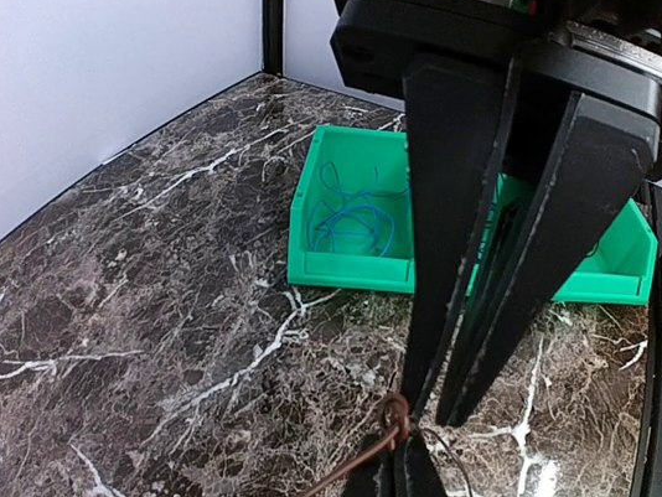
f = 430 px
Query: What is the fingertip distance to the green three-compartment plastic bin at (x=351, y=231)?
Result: 36.5 cm.
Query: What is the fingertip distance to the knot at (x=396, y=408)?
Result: 1.2 cm.
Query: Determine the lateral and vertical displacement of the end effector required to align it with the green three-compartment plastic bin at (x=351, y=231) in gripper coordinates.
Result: Left by 3.9 cm, down by 10.3 cm.
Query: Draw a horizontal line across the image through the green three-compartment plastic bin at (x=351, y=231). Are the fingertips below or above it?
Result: Below.
